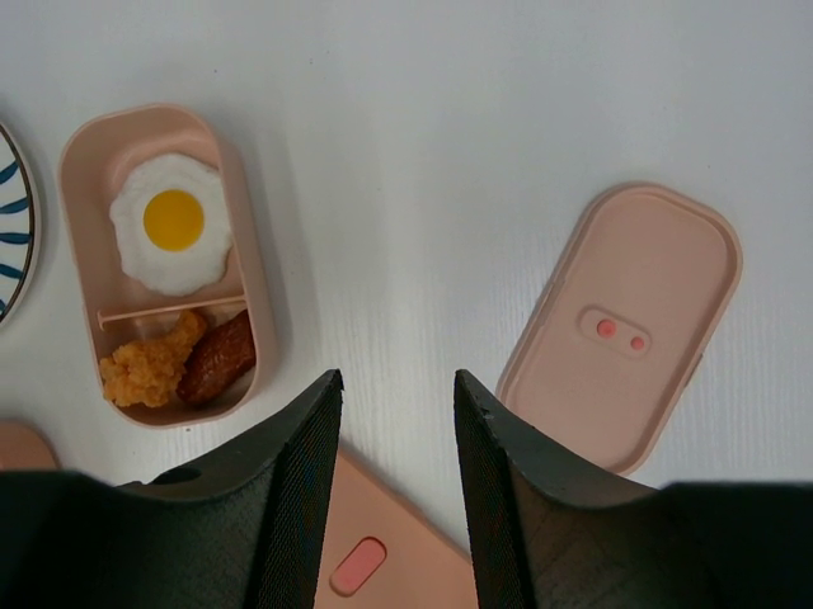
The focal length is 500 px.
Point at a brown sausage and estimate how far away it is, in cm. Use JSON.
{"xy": [219, 357], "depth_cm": 30.8}
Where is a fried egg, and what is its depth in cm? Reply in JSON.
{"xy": [172, 222], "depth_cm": 31.8}
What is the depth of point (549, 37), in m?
0.310
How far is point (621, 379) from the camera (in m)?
0.311
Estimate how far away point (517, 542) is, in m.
0.066
